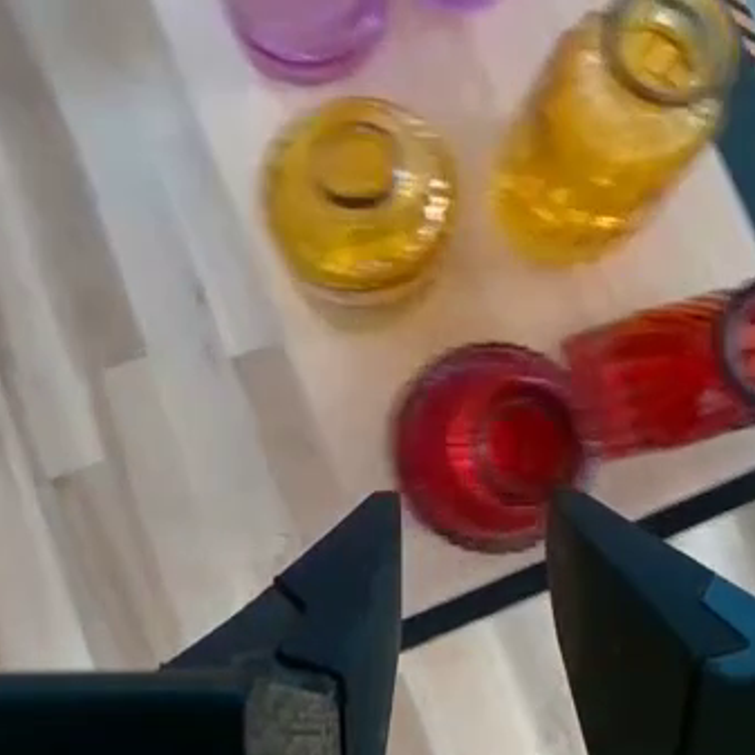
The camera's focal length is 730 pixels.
- To group a napkin with the yellow vase @ x=619, y=122, which side of the photo, left or right, should it be placed on?
- right
- Relative to the ribbed pink vase @ x=310, y=32, is a rightward gripper move in the camera view a move toward or away from it?
- away from
- Of the two ends of the x-interval covering the yellow vase @ x=619, y=122 and the ribbed pink vase @ x=310, y=32, which, left or right, is set by the ribbed pink vase @ x=310, y=32?
- left
